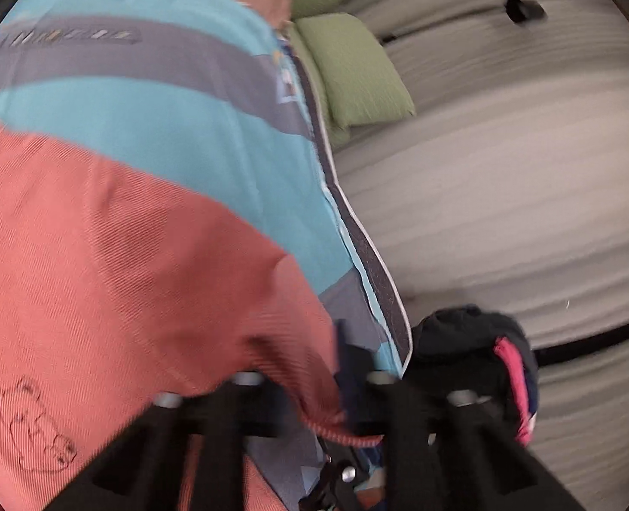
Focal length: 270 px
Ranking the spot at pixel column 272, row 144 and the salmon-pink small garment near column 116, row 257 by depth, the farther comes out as the spot at pixel column 272, row 144.
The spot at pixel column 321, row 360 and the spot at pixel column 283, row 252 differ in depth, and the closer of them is the spot at pixel column 321, row 360.
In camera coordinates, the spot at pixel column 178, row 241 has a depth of 16.2cm.
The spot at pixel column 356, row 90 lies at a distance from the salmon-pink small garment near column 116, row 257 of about 83.4cm.
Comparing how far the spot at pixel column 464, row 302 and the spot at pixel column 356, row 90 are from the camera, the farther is the spot at pixel column 464, row 302.
